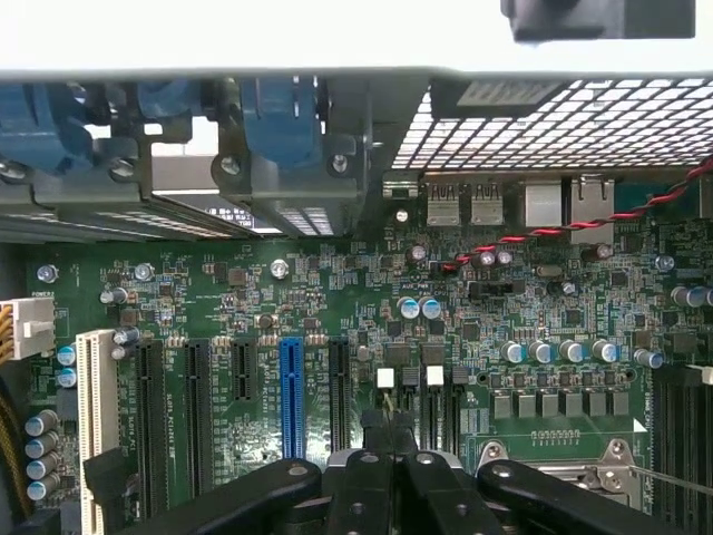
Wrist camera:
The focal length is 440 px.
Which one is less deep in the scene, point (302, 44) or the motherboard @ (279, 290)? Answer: Point (302, 44).
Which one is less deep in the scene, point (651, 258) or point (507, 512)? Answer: Point (507, 512).
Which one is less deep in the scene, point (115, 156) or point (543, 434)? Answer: Point (115, 156).
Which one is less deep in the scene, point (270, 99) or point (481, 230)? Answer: Point (270, 99).
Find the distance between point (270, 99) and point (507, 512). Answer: Approximately 8.9 centimeters.
